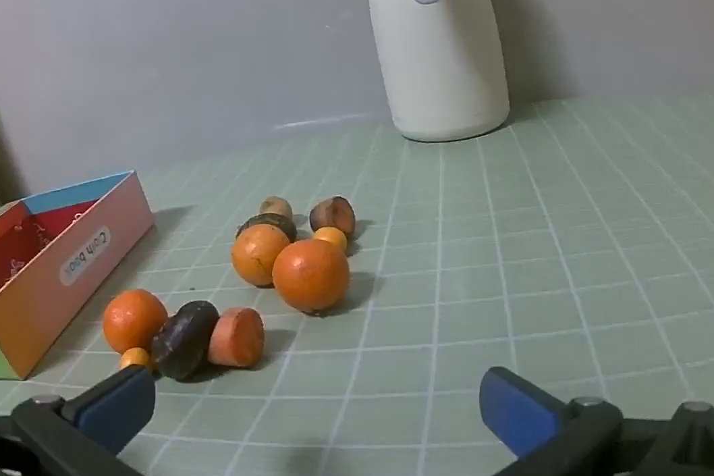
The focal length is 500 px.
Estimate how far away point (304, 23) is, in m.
0.588
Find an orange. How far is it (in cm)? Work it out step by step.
Location: (310, 275)
Edges: (274, 282), (348, 268)
Size in the image = √((348 − 274)² + (282 − 268)²) = 75 px
Actual size ≈ 4.1 cm
Distance from the camera = focal length × actual size / size in the image = 500 × 4.1 / 75 = 27.3 cm
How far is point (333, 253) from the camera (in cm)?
27.0
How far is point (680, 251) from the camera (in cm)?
23.7
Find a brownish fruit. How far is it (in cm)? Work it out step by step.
Location: (333, 211)
Edges: (311, 210), (355, 219)
Size in the image = √((355 − 311)² + (219 − 210)²) = 45 px
Actual size ≈ 3.1 cm
Distance from the camera = focal length × actual size / size in the image = 500 × 3.1 / 45 = 34.4 cm
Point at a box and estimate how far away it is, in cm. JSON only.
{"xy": [3, 294], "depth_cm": 28.0}
